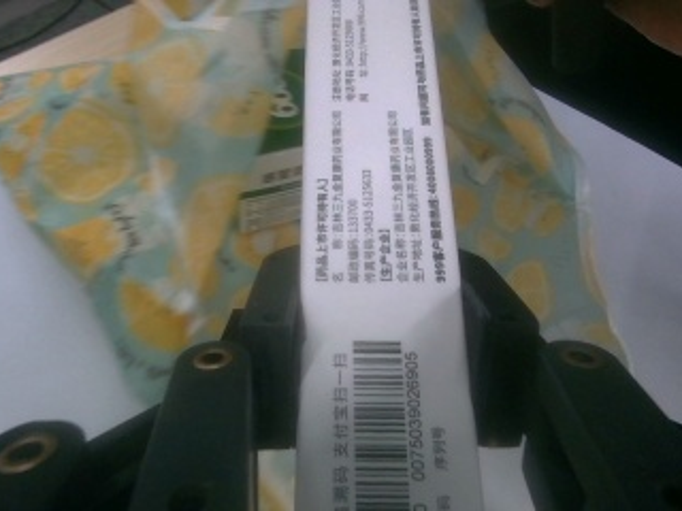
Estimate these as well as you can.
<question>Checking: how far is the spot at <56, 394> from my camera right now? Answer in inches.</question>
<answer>~9.7 inches.</answer>
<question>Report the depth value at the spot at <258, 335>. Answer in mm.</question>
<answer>~72 millimetres.</answer>
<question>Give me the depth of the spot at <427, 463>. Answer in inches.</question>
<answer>~2.8 inches.</answer>
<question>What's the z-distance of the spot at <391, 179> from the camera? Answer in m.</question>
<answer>~0.089 metres.</answer>
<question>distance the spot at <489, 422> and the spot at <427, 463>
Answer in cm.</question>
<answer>~1.4 centimetres.</answer>
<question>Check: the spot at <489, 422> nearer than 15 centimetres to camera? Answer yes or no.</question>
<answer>Yes.</answer>
